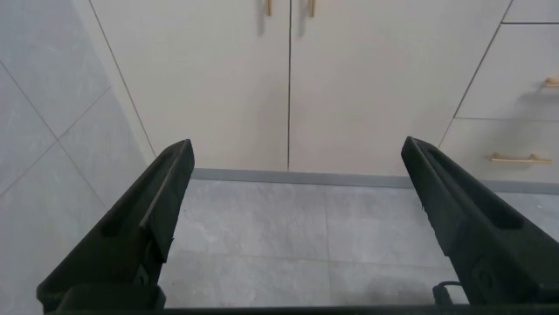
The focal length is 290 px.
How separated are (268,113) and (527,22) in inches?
22.49

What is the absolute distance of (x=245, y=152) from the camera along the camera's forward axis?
2.747ft

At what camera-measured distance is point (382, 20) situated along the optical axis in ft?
1.840

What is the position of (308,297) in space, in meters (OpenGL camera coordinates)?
(0.077, -0.353, -0.720)

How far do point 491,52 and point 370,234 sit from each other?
54.5cm

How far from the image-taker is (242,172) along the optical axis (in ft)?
3.132

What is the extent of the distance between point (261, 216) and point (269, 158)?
7.34 inches

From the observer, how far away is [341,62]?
2.058ft

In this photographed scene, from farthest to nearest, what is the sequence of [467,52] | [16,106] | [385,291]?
[385,291] > [467,52] > [16,106]

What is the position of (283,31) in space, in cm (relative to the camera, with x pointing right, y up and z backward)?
(0.9, 26.6, -58.7)

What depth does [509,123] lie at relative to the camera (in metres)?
0.722

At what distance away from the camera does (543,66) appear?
61.4cm

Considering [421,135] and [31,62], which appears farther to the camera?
[421,135]

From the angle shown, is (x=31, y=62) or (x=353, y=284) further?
(x=353, y=284)

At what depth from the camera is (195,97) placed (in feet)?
2.324

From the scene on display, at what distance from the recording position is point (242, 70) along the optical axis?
0.652 metres

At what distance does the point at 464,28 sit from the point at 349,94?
10.23 inches

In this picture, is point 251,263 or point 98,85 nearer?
point 98,85

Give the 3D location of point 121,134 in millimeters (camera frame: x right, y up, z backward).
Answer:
(-411, 67, -736)

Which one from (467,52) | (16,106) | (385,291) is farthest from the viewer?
(385,291)

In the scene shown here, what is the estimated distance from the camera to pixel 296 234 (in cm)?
84.7

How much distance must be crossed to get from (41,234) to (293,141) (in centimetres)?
58.8

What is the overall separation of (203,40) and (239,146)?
0.309 meters
